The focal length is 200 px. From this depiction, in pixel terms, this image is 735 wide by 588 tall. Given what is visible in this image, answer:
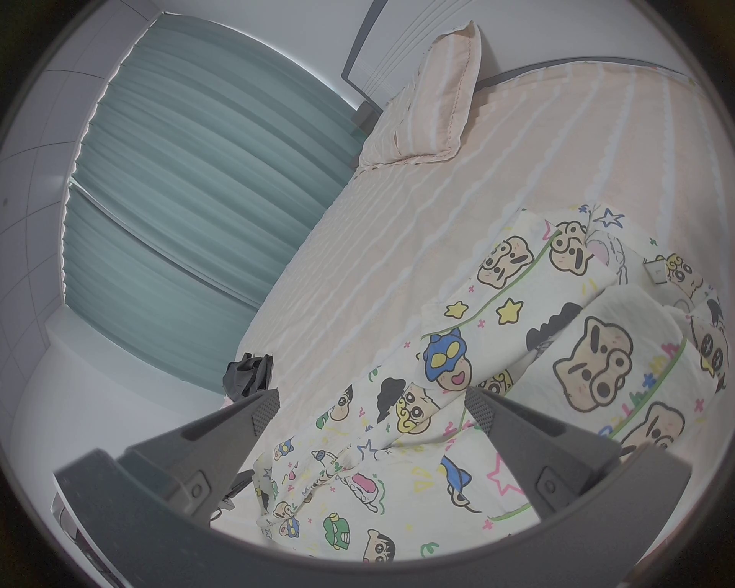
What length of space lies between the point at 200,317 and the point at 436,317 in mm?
2079

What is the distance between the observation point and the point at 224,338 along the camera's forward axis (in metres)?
1.655

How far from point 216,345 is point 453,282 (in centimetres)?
222.1

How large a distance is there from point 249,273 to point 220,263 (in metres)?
0.258

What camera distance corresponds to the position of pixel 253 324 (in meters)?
1.267

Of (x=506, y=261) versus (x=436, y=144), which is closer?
(x=506, y=261)

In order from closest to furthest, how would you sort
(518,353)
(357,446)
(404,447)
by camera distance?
(518,353) → (404,447) → (357,446)

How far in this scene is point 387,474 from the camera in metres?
0.134

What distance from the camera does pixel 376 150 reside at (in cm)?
64.4

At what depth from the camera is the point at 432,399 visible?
137 mm

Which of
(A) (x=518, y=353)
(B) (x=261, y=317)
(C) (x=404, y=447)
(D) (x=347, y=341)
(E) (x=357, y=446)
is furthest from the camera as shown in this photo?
(B) (x=261, y=317)

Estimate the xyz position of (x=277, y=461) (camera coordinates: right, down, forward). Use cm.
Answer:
(-15.6, 29.0, 26.1)

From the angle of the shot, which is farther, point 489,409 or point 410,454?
point 410,454

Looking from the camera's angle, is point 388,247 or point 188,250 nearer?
point 388,247

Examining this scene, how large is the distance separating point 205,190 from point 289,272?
3.130ft

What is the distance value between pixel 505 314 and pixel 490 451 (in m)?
0.095

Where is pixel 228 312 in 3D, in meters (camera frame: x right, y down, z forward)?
(-1.251, 0.170, 1.559)

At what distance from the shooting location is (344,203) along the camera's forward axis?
0.839 m

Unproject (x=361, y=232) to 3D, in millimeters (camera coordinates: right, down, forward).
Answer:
(-15, -154, 488)

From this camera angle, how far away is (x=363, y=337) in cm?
28.2

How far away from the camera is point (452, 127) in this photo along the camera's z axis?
336mm

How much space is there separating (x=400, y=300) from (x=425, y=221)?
140 millimetres

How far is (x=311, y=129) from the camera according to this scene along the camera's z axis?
3.679 feet
